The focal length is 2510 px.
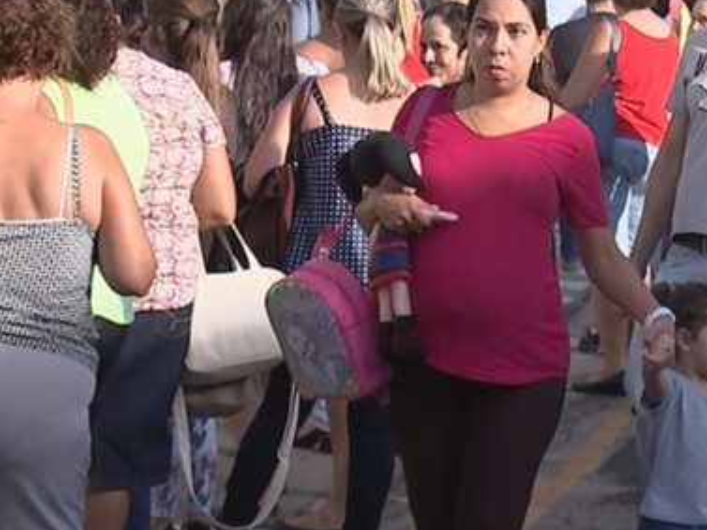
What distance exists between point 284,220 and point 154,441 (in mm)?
1686

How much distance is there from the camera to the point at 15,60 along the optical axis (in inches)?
219

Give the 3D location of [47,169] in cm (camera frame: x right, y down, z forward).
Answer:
(-66, -21, 545)

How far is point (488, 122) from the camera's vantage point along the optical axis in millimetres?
5962

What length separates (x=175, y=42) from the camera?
765cm

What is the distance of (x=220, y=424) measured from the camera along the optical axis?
10218 mm

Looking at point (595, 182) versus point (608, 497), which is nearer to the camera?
point (595, 182)

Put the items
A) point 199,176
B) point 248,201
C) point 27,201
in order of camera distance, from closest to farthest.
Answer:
1. point 27,201
2. point 199,176
3. point 248,201

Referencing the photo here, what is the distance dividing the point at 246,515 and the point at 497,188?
7.97ft

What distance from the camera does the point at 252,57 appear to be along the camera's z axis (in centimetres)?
850

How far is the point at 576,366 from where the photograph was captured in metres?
12.1

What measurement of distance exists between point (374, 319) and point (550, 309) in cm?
42

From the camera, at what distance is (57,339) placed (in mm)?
5431

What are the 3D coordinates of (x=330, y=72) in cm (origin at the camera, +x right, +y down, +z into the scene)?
(-8, -66, 866)

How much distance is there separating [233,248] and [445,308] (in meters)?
1.43

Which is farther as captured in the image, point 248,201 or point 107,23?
point 248,201

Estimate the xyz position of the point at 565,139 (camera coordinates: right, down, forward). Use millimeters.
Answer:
(504, -299, 5971)

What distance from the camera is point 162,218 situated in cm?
672

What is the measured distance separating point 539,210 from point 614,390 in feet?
18.4

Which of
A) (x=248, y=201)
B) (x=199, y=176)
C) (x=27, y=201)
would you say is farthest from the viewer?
(x=248, y=201)

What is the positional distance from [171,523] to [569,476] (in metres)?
1.92

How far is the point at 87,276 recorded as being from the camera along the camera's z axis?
5.51 metres

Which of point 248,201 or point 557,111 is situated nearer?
point 557,111
